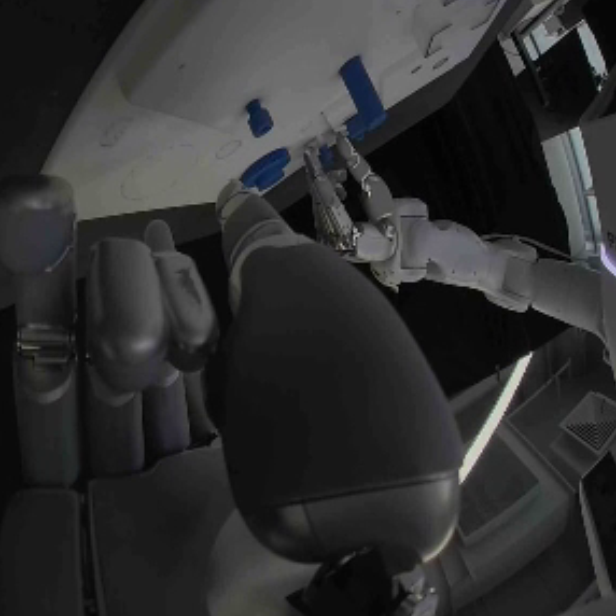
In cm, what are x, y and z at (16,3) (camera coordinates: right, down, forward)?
(-7.2, -6.5, 3.0)

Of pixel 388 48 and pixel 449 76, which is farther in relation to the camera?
pixel 449 76

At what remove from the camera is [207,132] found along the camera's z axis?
160 millimetres

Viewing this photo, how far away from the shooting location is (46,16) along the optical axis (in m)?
0.041

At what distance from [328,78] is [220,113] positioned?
0.077 m

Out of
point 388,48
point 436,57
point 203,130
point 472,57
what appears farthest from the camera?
point 472,57

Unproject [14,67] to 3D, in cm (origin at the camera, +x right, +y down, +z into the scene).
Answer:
(-8.7, -6.0, 4.4)

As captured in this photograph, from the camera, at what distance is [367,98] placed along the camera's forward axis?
157 mm

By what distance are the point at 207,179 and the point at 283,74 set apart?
0.134m

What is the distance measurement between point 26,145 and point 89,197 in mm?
61

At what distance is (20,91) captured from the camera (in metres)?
0.052

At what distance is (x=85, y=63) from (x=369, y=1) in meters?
0.125

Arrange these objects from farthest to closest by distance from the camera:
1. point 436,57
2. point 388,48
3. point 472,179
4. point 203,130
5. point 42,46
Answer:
point 472,179, point 436,57, point 388,48, point 203,130, point 42,46

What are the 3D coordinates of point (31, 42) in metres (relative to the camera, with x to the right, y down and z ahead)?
(-0.078, -0.064, 0.043)

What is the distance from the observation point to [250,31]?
84 mm

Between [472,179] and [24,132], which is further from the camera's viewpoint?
[472,179]

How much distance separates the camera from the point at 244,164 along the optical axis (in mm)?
261

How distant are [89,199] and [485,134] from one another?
1826mm

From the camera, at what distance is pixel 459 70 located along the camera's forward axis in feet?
1.300

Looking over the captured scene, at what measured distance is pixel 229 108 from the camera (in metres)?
0.124

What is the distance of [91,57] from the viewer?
6.5cm

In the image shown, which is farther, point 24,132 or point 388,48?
point 388,48

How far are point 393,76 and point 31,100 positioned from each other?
0.292 metres
